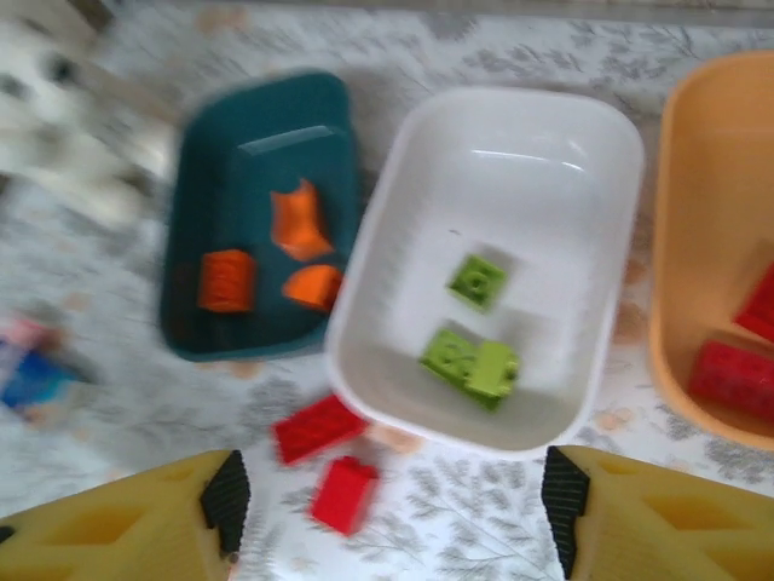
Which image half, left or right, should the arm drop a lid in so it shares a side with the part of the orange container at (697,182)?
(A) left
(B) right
(B) right
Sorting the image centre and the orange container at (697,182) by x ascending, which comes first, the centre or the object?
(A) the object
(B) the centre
(B) the centre
